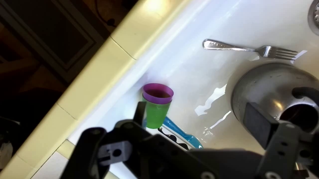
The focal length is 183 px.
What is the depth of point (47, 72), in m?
1.335
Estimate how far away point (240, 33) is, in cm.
43.1
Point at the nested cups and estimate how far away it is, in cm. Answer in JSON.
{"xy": [157, 109], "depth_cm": 43.1}
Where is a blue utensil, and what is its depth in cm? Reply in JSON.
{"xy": [184, 134], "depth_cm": 52.9}
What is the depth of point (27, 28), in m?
1.243
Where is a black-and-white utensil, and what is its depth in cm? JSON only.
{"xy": [173, 137], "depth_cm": 53.3}
